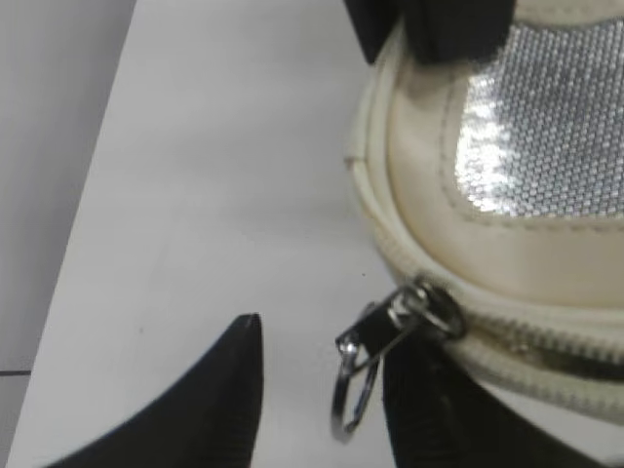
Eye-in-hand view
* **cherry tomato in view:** NO
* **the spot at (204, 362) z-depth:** 4 inches
